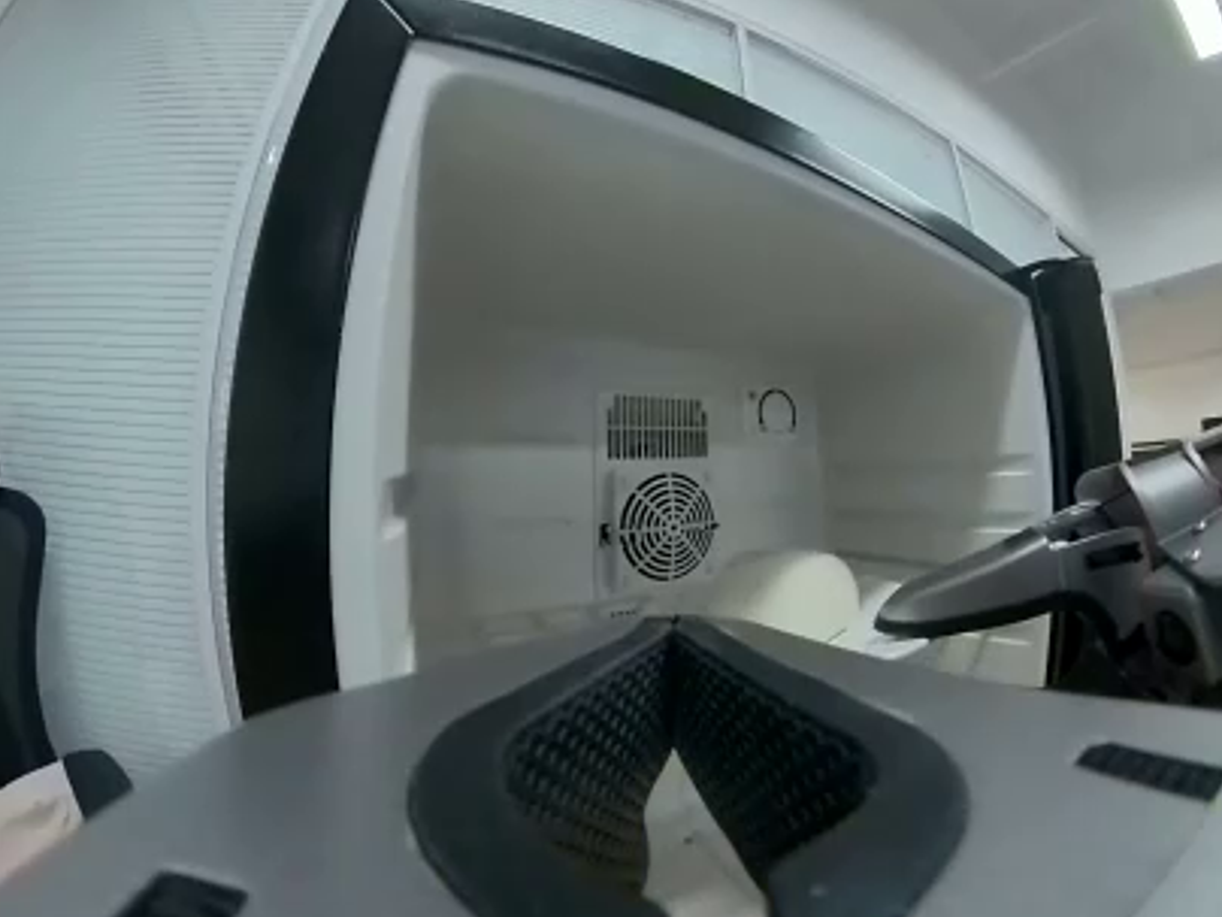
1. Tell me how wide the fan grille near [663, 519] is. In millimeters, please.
Probably around 80mm.
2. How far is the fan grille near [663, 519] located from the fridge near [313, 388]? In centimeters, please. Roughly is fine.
Somewhere around 27cm.
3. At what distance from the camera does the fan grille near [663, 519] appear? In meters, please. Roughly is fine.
It's roughly 0.33m from the lens.
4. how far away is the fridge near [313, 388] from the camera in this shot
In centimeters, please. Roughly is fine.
Depth: 7cm.
